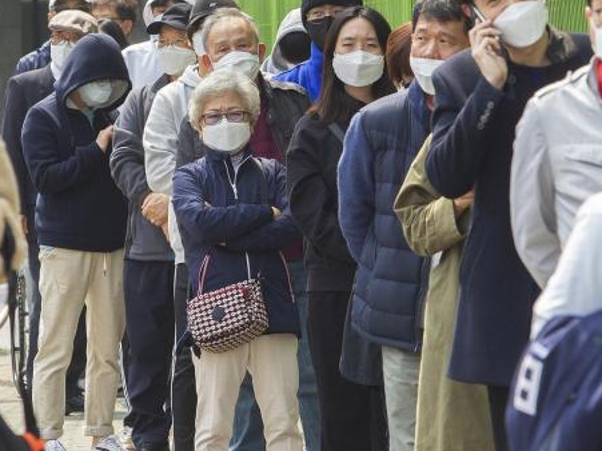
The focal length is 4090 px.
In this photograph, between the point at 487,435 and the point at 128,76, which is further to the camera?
the point at 128,76

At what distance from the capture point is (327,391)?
1502 centimetres

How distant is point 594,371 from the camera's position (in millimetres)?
7650

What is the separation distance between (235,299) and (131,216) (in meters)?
3.54

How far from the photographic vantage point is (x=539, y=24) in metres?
11.3

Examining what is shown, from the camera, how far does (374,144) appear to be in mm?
13454

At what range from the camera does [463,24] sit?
1299 centimetres

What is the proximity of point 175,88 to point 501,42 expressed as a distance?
6.83m

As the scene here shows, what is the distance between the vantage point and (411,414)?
13053mm

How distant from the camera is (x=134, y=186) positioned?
1844 cm

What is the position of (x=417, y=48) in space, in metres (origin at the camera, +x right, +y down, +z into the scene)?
(0.37, -0.57, 13.08)

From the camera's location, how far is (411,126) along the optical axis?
13288mm

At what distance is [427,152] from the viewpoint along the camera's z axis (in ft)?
39.0

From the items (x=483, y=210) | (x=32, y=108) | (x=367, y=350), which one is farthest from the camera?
(x=32, y=108)

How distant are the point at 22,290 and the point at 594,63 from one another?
35.9 feet

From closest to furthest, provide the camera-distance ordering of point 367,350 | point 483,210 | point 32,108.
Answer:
point 483,210
point 367,350
point 32,108

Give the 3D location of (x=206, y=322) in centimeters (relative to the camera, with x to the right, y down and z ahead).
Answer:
(-36, 37, 1546)

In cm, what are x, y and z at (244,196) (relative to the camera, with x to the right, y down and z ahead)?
(-22, -11, 1589)

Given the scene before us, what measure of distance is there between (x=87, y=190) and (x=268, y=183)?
339 centimetres

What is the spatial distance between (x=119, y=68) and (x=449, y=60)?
25.6 feet

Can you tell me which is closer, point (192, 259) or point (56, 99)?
point (192, 259)

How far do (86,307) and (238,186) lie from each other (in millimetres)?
4155
